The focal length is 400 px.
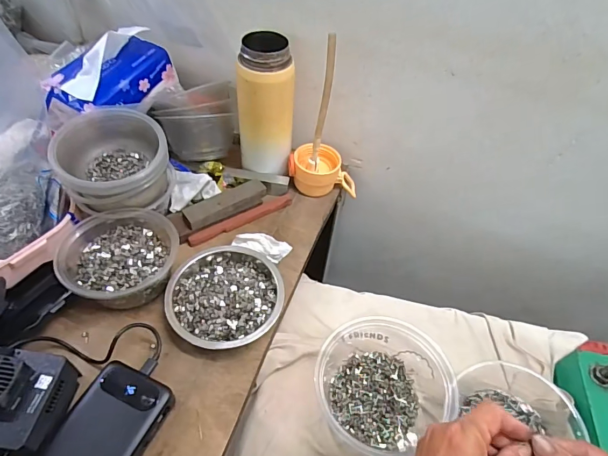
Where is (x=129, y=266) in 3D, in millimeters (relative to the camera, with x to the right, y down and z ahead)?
(-178, 39, 413)

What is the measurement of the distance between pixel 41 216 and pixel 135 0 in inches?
11.24

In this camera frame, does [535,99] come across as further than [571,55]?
Yes

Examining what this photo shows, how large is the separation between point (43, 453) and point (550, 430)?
0.469 metres

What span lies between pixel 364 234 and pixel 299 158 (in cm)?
22.5

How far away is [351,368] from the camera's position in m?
0.439

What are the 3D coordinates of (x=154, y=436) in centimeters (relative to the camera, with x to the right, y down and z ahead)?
(-13.4, 18.8, 36.1)

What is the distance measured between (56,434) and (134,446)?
2.80 inches

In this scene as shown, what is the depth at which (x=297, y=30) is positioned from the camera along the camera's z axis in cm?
49.9

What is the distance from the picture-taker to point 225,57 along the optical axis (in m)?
0.524

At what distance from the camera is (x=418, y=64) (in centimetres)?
48.3

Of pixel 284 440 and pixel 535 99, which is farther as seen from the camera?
pixel 535 99

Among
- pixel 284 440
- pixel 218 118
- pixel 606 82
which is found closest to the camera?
pixel 284 440

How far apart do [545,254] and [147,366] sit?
59.2cm

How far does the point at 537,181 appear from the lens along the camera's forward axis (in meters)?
0.540

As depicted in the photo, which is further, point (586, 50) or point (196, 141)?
point (196, 141)

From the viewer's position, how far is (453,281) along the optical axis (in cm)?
73.1

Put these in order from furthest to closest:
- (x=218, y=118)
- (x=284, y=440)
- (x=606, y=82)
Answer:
(x=218, y=118)
(x=606, y=82)
(x=284, y=440)

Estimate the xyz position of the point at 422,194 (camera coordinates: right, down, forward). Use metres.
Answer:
(0.186, -0.052, 0.634)

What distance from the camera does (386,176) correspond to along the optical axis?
2.041ft

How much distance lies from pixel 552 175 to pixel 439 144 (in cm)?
14.8

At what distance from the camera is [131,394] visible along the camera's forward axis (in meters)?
0.362

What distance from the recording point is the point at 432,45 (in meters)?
0.463
